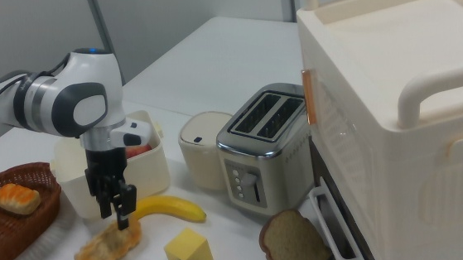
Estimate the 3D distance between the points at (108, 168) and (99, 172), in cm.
1.9
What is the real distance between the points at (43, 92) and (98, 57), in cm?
11.0
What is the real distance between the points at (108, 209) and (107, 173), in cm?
13.1
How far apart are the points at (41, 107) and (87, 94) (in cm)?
7.3
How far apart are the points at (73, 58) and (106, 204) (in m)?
0.33
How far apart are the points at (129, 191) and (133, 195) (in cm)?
1.6
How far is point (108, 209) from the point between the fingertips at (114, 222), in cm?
3.2
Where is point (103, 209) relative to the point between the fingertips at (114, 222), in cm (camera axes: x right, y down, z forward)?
-2.5, -2.5, 0.7
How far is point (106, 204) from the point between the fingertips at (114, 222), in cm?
3.9
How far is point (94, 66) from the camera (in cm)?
84.3
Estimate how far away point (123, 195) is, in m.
0.92
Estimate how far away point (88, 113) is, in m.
0.82
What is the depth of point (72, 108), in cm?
78.9
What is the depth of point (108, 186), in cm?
95.0
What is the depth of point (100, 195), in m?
0.99
